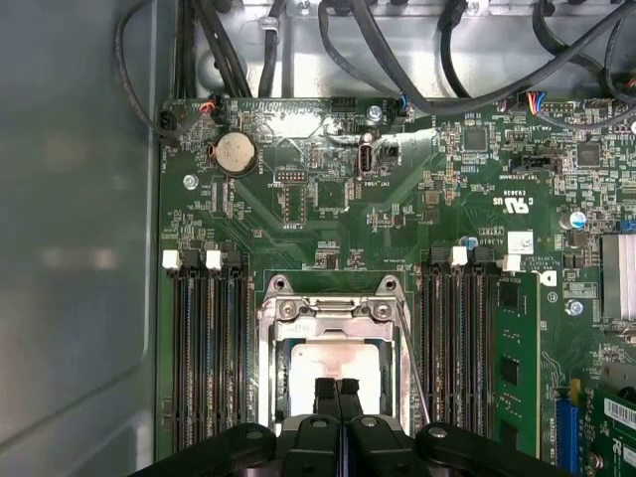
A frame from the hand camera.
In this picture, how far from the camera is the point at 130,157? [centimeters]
Approximately 17.9 centimeters.
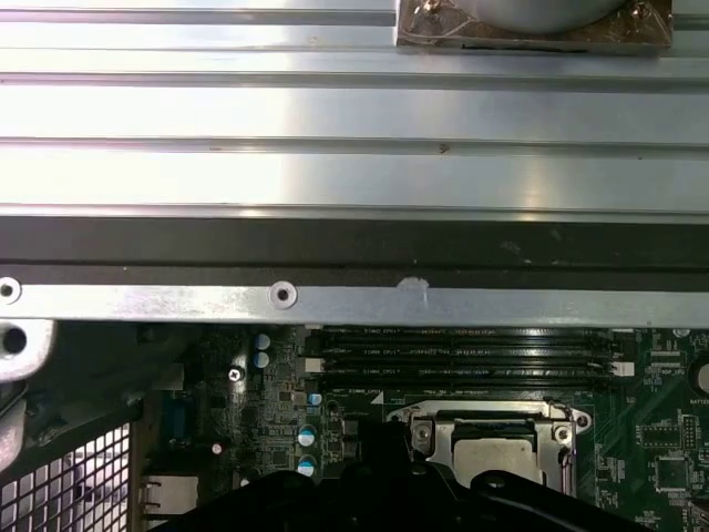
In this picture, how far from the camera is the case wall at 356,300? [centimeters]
Approximately 7.8 centimeters.
